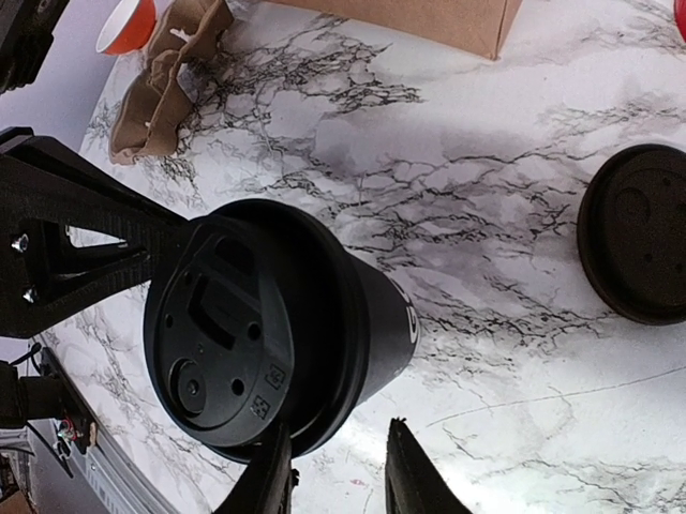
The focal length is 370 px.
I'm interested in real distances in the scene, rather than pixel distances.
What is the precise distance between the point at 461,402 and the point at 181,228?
6.24 inches

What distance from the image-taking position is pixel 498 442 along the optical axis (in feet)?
0.534

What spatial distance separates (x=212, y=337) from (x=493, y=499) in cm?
17.1

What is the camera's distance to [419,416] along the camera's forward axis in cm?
18.6

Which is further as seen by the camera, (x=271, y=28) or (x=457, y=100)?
(x=271, y=28)

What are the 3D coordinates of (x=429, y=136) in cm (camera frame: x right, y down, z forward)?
(5.7, -7.1, 21.0)

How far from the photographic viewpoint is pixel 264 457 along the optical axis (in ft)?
0.243

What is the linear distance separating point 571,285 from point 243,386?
0.521 ft

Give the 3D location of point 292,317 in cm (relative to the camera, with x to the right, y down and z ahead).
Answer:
(-1.0, 1.6, 9.1)

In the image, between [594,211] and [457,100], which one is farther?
[457,100]

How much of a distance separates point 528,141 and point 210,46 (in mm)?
315

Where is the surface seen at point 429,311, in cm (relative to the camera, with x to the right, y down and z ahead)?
(5.1, 3.1, 19.4)

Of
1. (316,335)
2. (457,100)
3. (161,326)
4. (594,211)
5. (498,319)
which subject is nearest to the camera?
(316,335)

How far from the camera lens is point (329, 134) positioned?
24.5 cm

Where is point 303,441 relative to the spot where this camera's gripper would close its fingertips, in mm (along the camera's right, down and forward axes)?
(-10, 1, 1)

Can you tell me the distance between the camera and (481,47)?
0.189 meters

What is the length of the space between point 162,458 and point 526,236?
347 mm

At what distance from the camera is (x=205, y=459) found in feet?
0.844

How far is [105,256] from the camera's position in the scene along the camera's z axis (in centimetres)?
13.1

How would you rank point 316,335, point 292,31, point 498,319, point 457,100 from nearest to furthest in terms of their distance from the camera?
point 316,335 < point 498,319 < point 457,100 < point 292,31

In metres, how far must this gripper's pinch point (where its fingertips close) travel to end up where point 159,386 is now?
0.065

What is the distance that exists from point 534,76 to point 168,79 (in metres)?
0.315

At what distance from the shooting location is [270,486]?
66mm

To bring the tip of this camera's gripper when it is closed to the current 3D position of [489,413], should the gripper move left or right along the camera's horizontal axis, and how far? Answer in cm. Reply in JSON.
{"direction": "right", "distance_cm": 8.0}

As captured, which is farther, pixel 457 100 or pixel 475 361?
pixel 457 100

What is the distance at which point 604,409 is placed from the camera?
140mm

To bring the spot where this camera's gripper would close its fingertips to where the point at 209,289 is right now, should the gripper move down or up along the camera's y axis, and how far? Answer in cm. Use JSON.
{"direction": "up", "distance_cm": 4.1}
